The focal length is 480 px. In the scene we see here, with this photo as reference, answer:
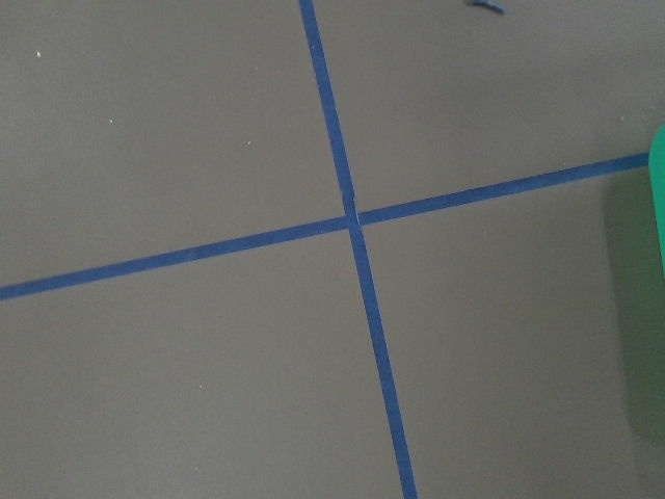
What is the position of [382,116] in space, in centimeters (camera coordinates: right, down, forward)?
(3.8, -10.0, 36.0)

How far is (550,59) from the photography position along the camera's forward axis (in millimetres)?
355

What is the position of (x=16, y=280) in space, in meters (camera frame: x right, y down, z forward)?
(-0.244, 0.022, 0.371)

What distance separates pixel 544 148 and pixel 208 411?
0.321m

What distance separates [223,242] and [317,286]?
78mm

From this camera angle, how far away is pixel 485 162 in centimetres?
35.8

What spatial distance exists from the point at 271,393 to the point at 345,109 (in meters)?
0.222

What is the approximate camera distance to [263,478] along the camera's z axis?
36.9 cm

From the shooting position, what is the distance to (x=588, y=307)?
1.177 ft

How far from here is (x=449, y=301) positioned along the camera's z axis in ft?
1.188

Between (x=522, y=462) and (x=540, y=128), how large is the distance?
25.1cm

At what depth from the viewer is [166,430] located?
37.0cm

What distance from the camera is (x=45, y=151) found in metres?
0.368

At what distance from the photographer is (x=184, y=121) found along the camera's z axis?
36.4cm

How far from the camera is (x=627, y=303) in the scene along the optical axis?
1.173 ft

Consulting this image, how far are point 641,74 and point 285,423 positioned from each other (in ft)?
1.220

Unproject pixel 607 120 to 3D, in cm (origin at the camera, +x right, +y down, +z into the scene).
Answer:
(20.3, -9.7, 35.5)

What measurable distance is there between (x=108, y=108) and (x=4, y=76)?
0.086 m
